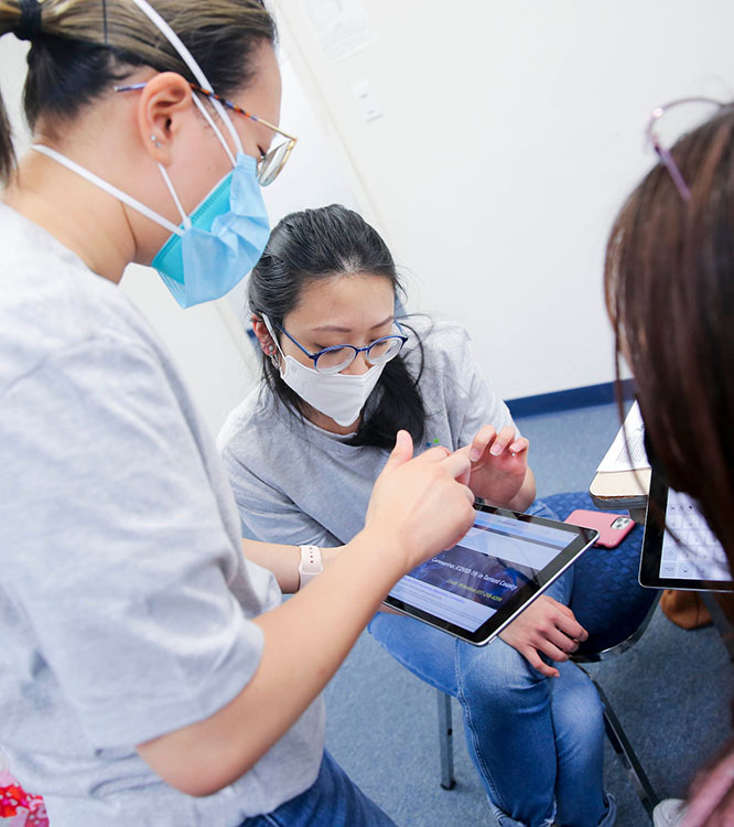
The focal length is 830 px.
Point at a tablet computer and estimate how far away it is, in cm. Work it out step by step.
Position in the image: (490, 573)
Opposite edges: (407, 613), (592, 529)
Size in the image = √((592 - 407)² + (613 - 529)²) = 203 px
Physical size ≈ 19.1 cm
Depth = focal length · physical size / size in the image = 830 · 19.1 / 203 = 78.1 cm
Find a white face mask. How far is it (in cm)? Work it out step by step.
Position in the image: (331, 389)
Opposite edges: (280, 374), (366, 399)
Size in the image = √((366 - 280)² + (399 - 374)²) = 90 px
Physical size ≈ 9.9 cm
Depth = focal length · physical size / size in the image = 830 · 9.9 / 90 = 91.3 cm
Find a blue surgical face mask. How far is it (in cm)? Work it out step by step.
Position in the image: (217, 239)
Opposite edges: (177, 301), (256, 164)
Size in the image = √((256 - 177)² + (301 - 164)²) = 158 px
Physical size ≈ 12.6 cm
Depth = focal length · physical size / size in the image = 830 · 12.6 / 158 = 66.2 cm
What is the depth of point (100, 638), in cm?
45.6
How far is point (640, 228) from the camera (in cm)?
50.4
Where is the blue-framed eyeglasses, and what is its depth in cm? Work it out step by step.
Position in the image: (348, 352)
Opposite edges: (270, 334), (399, 351)
Size in the image = √((399 - 270)² + (351 - 334)²) = 130 px
Physical size ≈ 14.2 cm
Depth = focal length · physical size / size in the image = 830 · 14.2 / 130 = 90.7 cm
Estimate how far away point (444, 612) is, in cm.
77.1
